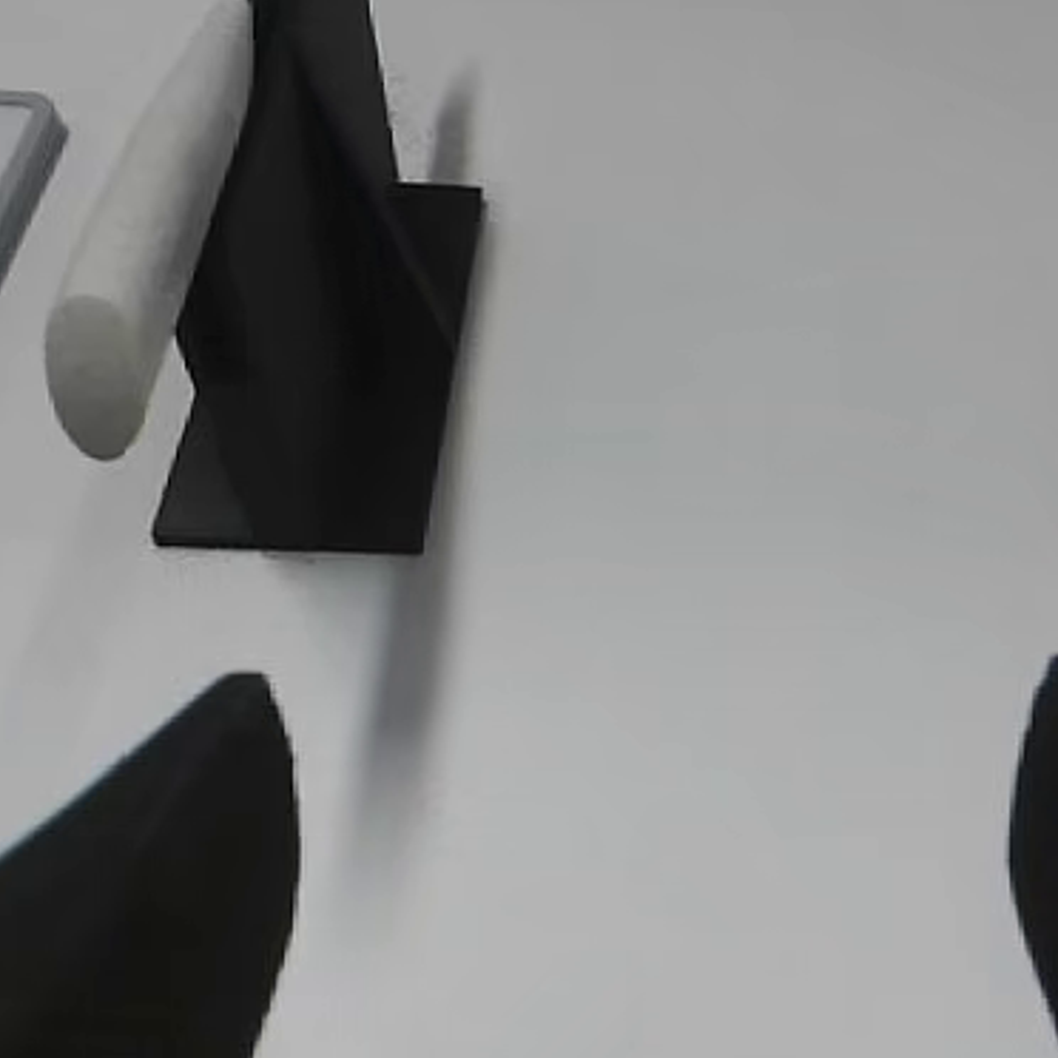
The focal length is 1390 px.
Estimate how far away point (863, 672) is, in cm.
39.2
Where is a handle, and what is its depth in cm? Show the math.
Pixel: (146, 211)
Edge pixels: (95, 202), (203, 238)
Size in the image = √((203 - 95)² + (238 - 202)²) = 114 px
Physical size ≈ 2.2 cm
Depth = focal length × physical size / size in the image = 1390 × 2.2 / 114 = 26.8 cm
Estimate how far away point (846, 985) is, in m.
0.341
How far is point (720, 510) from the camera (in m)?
0.424
